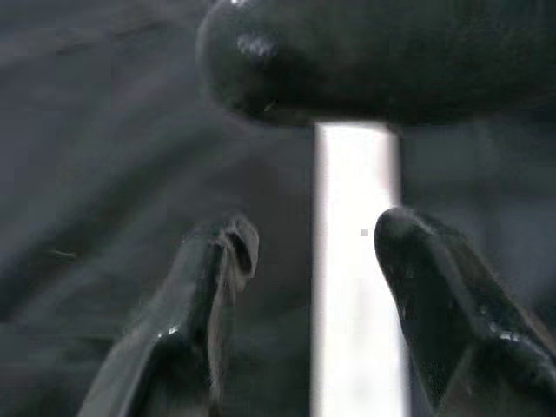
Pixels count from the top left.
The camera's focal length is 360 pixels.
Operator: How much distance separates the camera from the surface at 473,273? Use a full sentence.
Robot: Along the camera's viewing axis, the surface at 473,273 is 6.4 cm out.
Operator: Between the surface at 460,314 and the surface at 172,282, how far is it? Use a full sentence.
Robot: The real-world distance between the surface at 172,282 and the surface at 460,314 is approximately 5.2 cm.
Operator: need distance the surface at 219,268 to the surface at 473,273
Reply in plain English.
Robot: Straight-line distance, the surface at 219,268 to the surface at 473,273: 4.8 cm.
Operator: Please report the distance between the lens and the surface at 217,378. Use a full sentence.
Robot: The surface at 217,378 lies at roughly 6.7 cm from the camera.
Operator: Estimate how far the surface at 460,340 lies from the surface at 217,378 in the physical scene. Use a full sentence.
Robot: From the surface at 217,378 to the surface at 460,340 it is 4.5 cm.
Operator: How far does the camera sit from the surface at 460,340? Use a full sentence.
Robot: The z-distance from the camera to the surface at 460,340 is 6.2 cm.
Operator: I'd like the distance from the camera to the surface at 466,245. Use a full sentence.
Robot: The camera's distance to the surface at 466,245 comes out to 7.2 cm.
